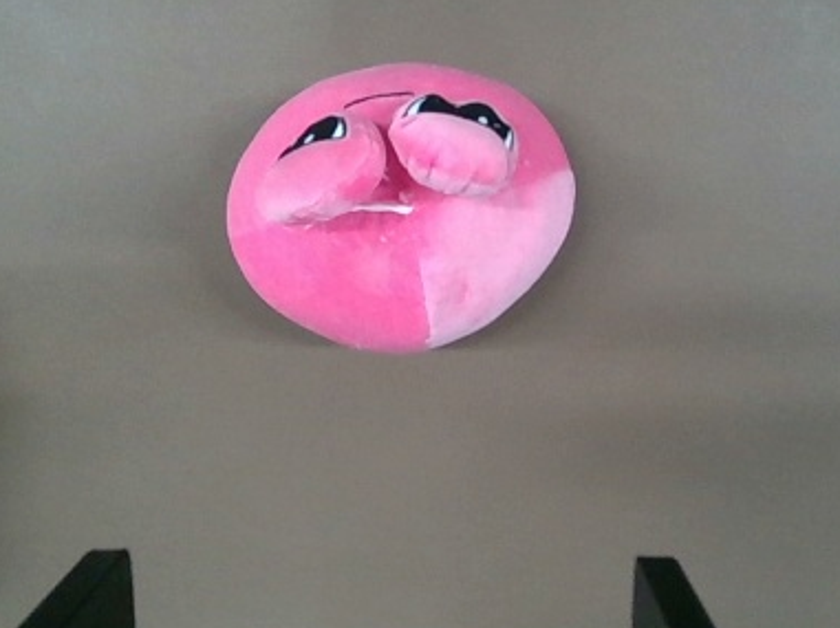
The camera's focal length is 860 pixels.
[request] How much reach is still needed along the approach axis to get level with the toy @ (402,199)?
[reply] 23.6 cm
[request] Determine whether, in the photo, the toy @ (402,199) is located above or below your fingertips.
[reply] above
